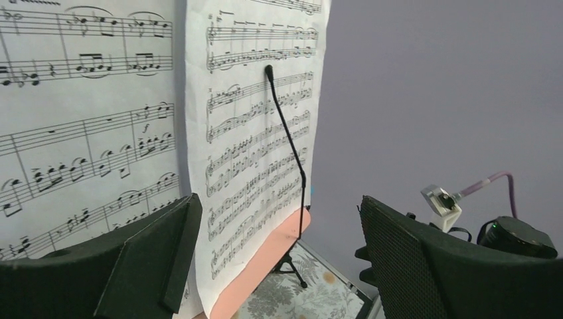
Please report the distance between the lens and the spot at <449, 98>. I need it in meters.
0.640 metres
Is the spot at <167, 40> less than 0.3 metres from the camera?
yes
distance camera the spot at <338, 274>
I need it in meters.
0.908 metres
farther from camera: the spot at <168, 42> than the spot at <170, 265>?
yes
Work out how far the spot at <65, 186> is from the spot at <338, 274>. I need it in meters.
0.899 metres
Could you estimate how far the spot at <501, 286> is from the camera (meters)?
0.052 metres
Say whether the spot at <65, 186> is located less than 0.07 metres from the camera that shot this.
no
